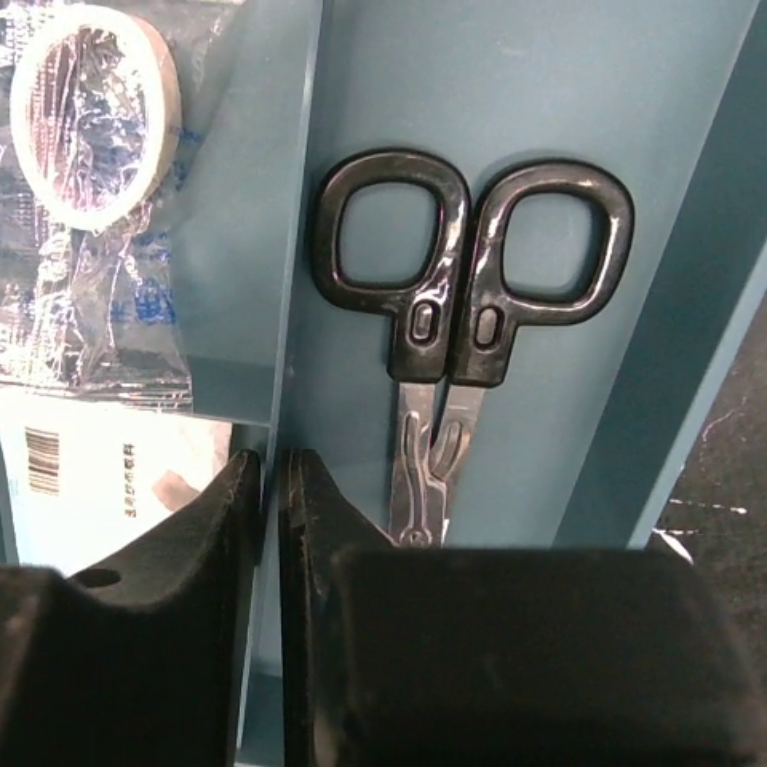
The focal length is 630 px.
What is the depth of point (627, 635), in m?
0.032
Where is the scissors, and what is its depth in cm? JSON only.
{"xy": [457, 315], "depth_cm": 12.8}
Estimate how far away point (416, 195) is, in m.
0.122
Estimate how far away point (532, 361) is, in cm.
13.6
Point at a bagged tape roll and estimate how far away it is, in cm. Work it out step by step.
Position in the image: (96, 120)
Edges: (10, 118), (179, 118)
Size in the image = 179 - 10 = 169 px
True size: about 3.1 cm
Depth = focal length * true size / size in the image = 630 * 3.1 / 169 = 11.6 cm
